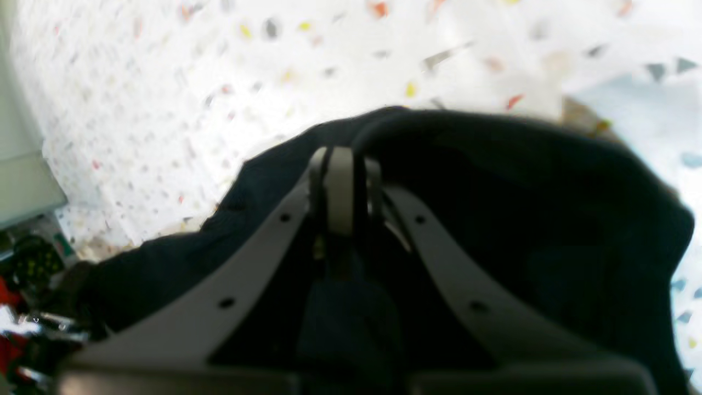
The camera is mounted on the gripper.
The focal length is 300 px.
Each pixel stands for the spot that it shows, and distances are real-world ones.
distance between pixel (493,130) and pixel (107,187)	477 mm
less depth (pixel (199,83) vs pixel (107,187))	Pixel (199,83)
pixel (12,69) ↔ pixel (329,16) distance	579 mm
estimated depth of pixel (12,69)	442 mm
closer to camera (pixel (493,130) vs pixel (329,16))	Pixel (493,130)
range to pixel (507,86)	134 mm
depth to pixel (94,195)	440 mm
3D distance between pixel (94,195) and pixel (507,86)	546 mm
